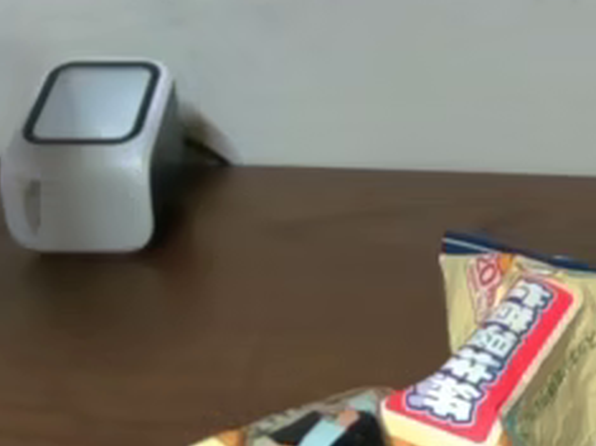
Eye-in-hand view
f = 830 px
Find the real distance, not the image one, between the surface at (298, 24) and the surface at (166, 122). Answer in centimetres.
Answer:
11.6cm.
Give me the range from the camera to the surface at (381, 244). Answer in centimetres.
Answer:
51.8cm.
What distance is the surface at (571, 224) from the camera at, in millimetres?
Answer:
525mm.
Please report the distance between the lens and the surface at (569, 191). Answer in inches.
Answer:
22.4in.
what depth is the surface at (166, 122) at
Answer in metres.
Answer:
0.554m.
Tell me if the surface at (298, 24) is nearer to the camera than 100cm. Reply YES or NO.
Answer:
YES.
